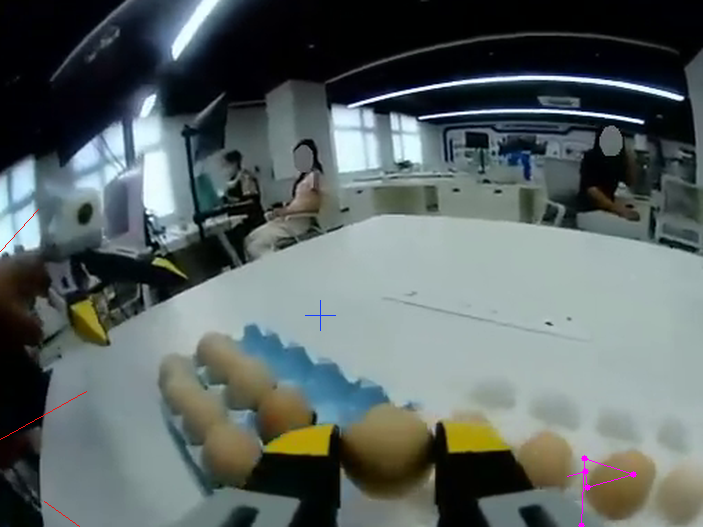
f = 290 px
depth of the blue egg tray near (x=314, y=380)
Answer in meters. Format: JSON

{"estimate_m": 0.234}

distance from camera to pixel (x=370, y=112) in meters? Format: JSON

{"estimate_m": 5.667}

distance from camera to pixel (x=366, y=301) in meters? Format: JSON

{"estimate_m": 0.422}

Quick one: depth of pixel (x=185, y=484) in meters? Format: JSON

{"estimate_m": 0.151}

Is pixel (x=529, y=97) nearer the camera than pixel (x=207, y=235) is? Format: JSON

{"estimate": false}

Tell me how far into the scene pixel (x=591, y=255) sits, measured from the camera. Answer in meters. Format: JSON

{"estimate_m": 0.459}

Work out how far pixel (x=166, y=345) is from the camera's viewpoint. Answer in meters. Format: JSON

{"estimate_m": 0.375}

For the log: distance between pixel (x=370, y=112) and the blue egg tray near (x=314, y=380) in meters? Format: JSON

{"estimate_m": 6.412}

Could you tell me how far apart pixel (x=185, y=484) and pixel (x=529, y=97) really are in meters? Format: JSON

{"estimate_m": 6.666}

